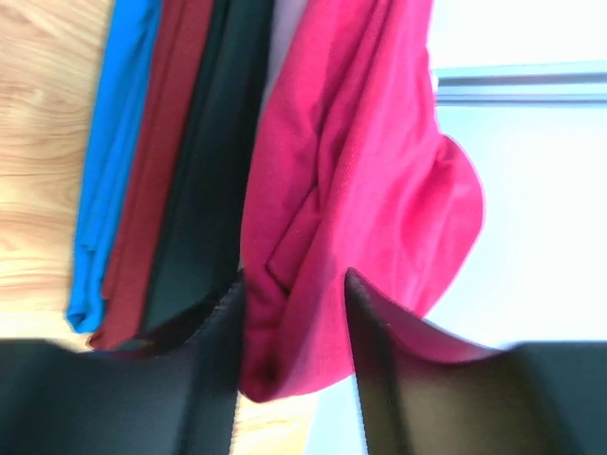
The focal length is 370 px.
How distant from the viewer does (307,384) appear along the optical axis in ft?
0.432

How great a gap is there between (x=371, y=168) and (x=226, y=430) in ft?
0.356

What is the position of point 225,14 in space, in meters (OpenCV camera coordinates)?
(-0.029, -0.084, 0.145)

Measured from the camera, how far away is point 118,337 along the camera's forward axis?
0.545 ft

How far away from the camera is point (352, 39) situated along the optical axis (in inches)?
5.45

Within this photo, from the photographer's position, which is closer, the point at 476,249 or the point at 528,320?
the point at 528,320

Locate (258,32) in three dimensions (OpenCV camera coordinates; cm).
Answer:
(-1.6, -7.7, 14.6)

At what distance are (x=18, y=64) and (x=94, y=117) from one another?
1.15 inches

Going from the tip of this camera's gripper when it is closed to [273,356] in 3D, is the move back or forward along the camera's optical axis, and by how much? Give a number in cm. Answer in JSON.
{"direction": "back", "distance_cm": 2.4}

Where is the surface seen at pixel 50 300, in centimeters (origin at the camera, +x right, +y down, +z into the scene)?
(-10.8, 3.3, 15.8)

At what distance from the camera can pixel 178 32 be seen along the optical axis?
14.9 centimetres

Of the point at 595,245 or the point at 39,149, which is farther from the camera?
the point at 595,245

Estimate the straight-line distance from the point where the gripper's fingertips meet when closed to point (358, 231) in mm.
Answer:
32

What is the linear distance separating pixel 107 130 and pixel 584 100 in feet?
1.229

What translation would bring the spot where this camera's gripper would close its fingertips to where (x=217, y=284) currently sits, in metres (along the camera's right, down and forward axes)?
(-0.035, 0.006, 0.014)

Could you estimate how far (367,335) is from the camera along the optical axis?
0.339 ft

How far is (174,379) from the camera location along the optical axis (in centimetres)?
6.3

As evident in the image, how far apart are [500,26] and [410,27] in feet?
0.594

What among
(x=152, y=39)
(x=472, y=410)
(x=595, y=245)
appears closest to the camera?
(x=472, y=410)

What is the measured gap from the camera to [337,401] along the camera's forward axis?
0.415 metres

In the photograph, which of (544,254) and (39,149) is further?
(544,254)

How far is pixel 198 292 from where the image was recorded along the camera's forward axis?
0.536 ft

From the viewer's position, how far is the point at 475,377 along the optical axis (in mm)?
45

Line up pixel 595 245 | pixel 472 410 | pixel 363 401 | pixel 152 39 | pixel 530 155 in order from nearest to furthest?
pixel 472 410, pixel 363 401, pixel 152 39, pixel 595 245, pixel 530 155

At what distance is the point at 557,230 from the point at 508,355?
352mm

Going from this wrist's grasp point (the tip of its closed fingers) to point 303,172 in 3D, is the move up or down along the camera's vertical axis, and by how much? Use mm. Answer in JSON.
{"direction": "up", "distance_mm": 40}

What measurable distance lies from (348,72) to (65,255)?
14.1 centimetres
